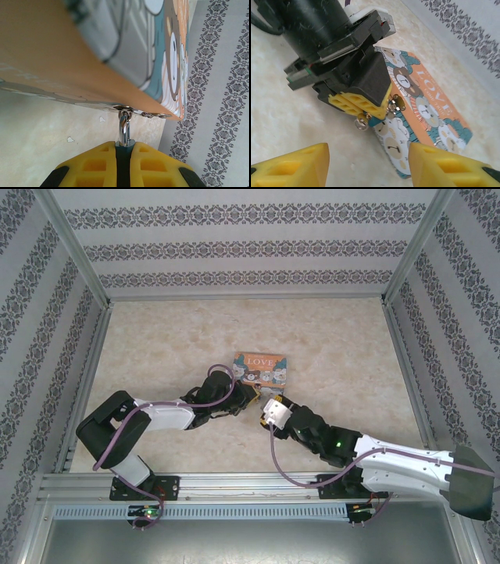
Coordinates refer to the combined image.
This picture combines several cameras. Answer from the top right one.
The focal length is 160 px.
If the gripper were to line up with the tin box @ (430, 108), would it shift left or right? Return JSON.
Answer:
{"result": "right"}
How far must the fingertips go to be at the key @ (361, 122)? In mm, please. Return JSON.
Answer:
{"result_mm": 85}
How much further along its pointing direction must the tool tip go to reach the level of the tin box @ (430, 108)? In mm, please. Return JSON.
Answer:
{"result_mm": 115}
